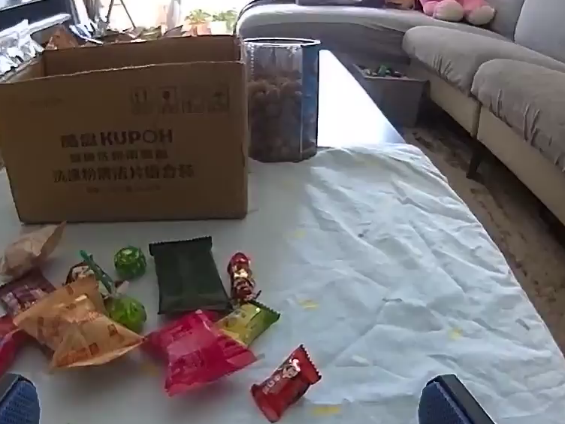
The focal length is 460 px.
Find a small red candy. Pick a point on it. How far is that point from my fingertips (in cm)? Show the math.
Where the fingertips would meet: at (232, 367), depth ≈ 12.9 cm
Small red candy: at (295, 374), depth ≈ 25.1 cm
Forward = object depth - fingertip depth = 25.1 - 12.9 = 12.2 cm
Right of the fingertips ≈ 3.6 cm
Down from the fingertips ≈ 3.9 cm
Total distance = sqrt(forward^2 + right^2 + down^2) = sqrt(12.2^2 + 3.6^2 + 3.9^2) = 13.3 cm
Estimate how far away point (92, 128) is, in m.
0.38
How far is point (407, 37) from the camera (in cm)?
171.3
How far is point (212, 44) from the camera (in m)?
0.47
